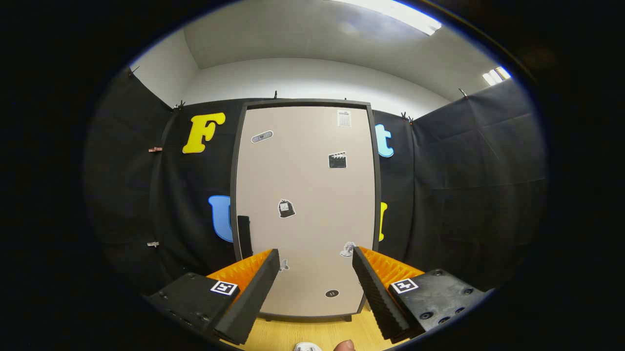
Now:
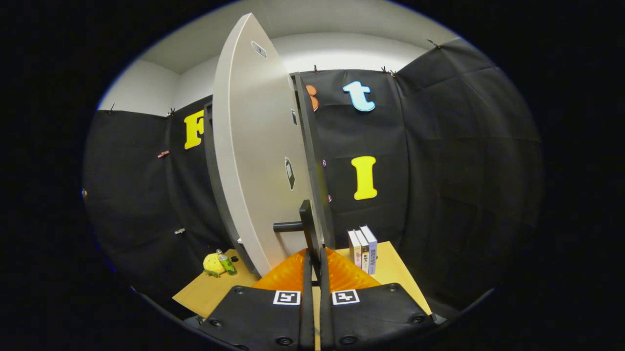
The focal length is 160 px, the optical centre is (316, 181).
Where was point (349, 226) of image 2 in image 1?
hidden
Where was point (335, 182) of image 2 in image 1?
hidden
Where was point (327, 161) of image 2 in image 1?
hidden
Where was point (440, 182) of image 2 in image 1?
[441, 227]
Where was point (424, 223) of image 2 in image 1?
[420, 264]
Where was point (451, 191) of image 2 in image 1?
[451, 234]
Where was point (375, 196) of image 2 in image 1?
[382, 240]
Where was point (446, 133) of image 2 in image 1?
[453, 183]
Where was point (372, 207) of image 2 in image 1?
hidden
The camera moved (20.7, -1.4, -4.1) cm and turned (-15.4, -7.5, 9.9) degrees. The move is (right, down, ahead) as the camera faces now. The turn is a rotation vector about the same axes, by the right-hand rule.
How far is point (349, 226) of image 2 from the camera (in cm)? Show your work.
Match in image 1: hidden, so can't triangulate
Depth ~ 102.3 cm
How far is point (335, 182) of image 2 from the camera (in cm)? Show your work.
Match in image 1: hidden, so can't triangulate
Depth ~ 96.3 cm
